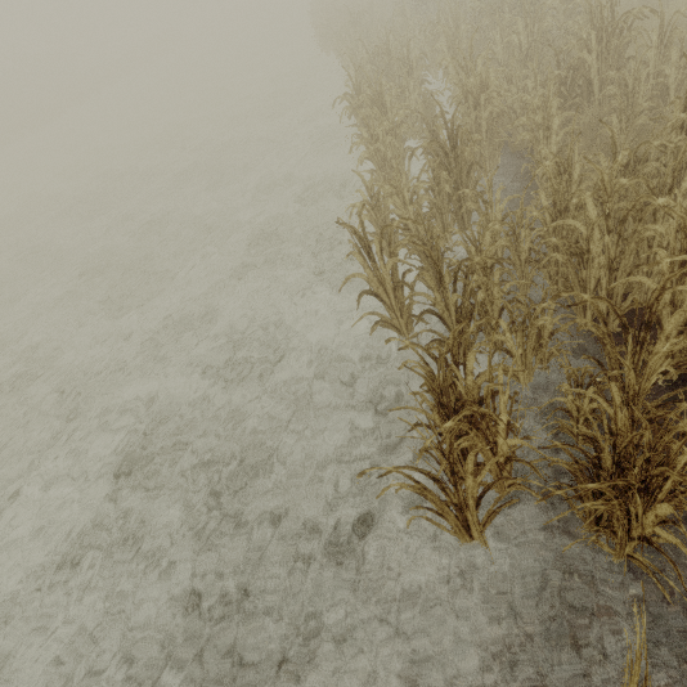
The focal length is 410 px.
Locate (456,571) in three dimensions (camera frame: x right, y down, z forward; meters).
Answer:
(0.96, 1.94, 3.49)

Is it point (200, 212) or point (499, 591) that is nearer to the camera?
point (499, 591)

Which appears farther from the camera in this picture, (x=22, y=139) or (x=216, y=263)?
(x=22, y=139)

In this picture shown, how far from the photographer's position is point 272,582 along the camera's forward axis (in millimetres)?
3987

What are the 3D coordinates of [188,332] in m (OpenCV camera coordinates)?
(-2.71, -0.20, 7.38)

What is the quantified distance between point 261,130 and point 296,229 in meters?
8.36

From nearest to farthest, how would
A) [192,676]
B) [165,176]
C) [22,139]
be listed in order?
[192,676] → [165,176] → [22,139]

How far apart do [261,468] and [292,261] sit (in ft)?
14.0

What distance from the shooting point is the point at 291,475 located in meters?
4.70

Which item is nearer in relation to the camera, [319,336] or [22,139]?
[319,336]

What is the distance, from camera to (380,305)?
20.2ft

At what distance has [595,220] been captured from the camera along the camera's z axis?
3.57m

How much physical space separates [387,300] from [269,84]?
65.8 feet

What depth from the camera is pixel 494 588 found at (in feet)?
10.8

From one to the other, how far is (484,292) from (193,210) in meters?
9.86

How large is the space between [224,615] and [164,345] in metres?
4.70

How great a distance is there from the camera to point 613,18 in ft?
20.8

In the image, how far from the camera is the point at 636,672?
2065 mm

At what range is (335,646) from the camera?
3457mm

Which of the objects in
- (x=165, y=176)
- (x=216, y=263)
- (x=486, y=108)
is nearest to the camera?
(x=486, y=108)
